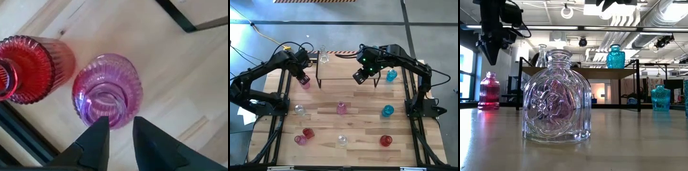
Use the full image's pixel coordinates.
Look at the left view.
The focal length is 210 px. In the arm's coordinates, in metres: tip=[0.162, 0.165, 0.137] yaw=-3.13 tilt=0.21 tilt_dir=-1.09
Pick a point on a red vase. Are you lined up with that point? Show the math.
Red vase: pixel (19, 68)
Going straight down, the gripper lands at: (125, 85)
Error right in the picture ≈ -0.072 m
Error up in the picture ≈ 0.029 m
Picture right, in the arm's axes = (cos(yaw), sin(yaw)) = (cos(-3.13), sin(-3.13)) = (-1.000, -0.012)
Picture up, in the arm's axes = (-sin(yaw), cos(yaw)) = (0.012, -1.000)
Move = error right · picture right + error up · picture up = -0.072 · (-1.000, -0.012) + 0.029 · (0.012, -1.000) = (0.072, -0.028) m
Target = tip + move = (0.162, 0.165) + (0.072, -0.028) = (0.234, 0.137) m
Length of the move = √(0.072² + (-0.028)²) = 0.077 m
Lined up (within 0.02 m)? 0.077 ≥ 0.02, so no
